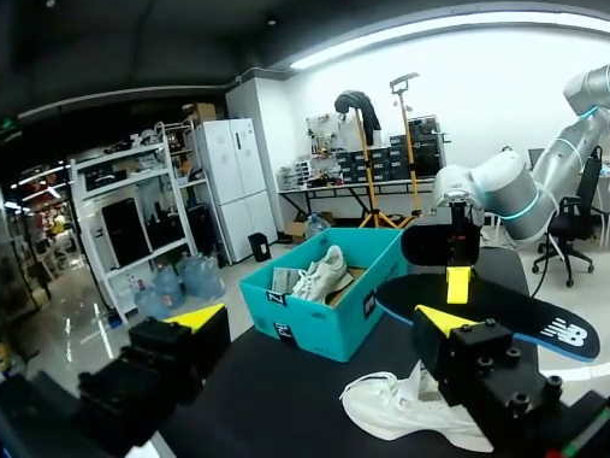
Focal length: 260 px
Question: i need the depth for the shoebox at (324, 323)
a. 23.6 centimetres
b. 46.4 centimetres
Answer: b

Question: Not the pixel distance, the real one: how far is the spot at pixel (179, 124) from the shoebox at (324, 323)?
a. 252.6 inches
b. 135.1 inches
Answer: b

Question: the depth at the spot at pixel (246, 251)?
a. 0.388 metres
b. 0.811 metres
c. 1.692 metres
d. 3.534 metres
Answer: d

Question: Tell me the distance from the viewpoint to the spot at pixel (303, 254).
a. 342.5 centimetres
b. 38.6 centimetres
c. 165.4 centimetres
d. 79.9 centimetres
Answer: d

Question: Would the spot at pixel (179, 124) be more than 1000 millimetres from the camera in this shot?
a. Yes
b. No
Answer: a

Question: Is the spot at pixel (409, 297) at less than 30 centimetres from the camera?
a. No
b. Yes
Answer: b

